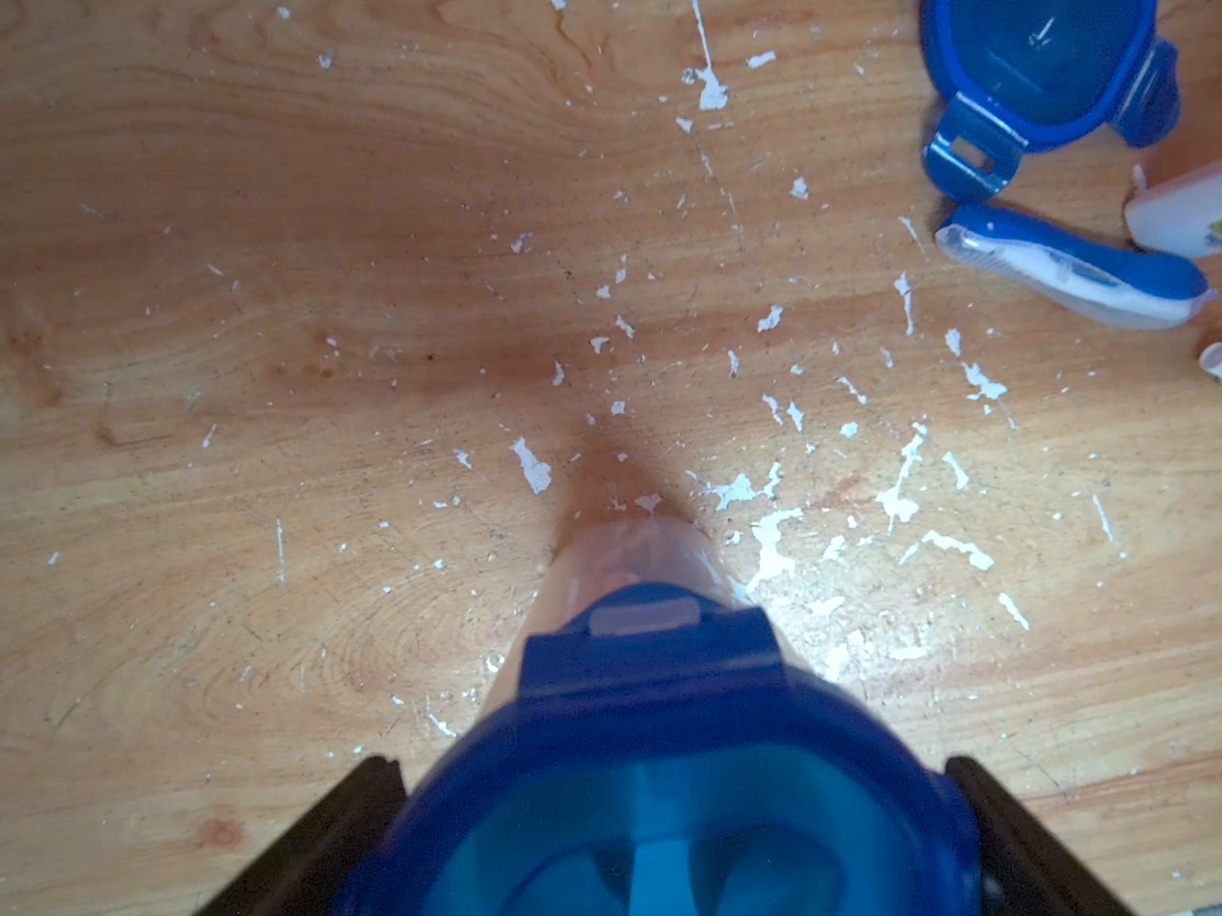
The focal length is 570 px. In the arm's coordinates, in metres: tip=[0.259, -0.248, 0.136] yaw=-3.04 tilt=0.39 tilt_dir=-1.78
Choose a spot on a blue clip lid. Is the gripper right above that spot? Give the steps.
Blue clip lid: pixel (1049, 60)
Where the gripper would land: (636, 574)
Offset right in the image ~ 0.150 m
Offset up in the image ~ 0.175 m
Image right, in the arm's axes = (cos(yaw), sin(yaw)) = (cos(-3.04), sin(-3.04)) = (-0.995, -0.101)
Image up, in the arm's axes = (-sin(yaw), cos(yaw)) = (0.101, -0.995)
Move = offset right * image right + offset up * image up = 0.150 * (-0.995, -0.101) + 0.175 * (0.101, -0.995) = (-0.132, -0.189) m
Goal = tip + move = (0.259, -0.248) + (-0.132, -0.189) = (0.127, -0.437) m
Distance to move = sqrt((-0.132)**2 + (-0.189)**2) = 0.231 m
Lined up (within 0.02 m)? 0.231 >= 0.02, so no
